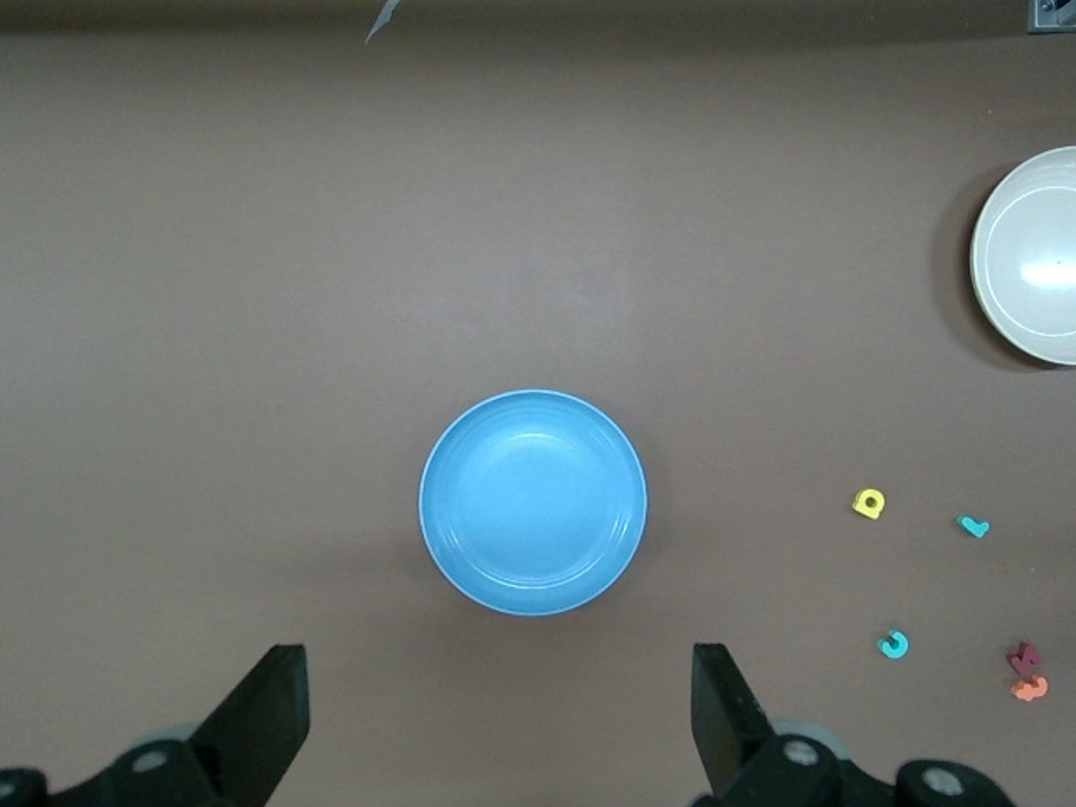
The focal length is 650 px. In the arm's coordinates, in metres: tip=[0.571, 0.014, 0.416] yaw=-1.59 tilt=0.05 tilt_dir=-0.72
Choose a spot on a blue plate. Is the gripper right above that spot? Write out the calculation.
Blue plate: pixel (532, 495)
Going straight down, the gripper lands at: (517, 458)
Offset right in the picture ≈ 0.013 m
Offset up in the picture ≈ -0.033 m
Picture right, in the arm's axes = (cos(yaw), sin(yaw)) = (cos(-1.59), sin(-1.59)) = (-0.019, -1.000)
Picture up, in the arm's axes = (-sin(yaw), cos(yaw)) = (1.000, -0.019)
Move = offset right · picture right + offset up · picture up = 0.013 · (-0.019, -1.000) + (-0.033) · (1.000, -0.019) = (-0.033, -0.012) m
Goal = tip + move = (0.571, 0.014) + (-0.033, -0.012) = (0.538, 0.002) m
Length of the move = √((-0.033)² + (-0.012)²) = 0.035 m
Lined up (within 0.02 m)? 0.035 ≥ 0.02, so no
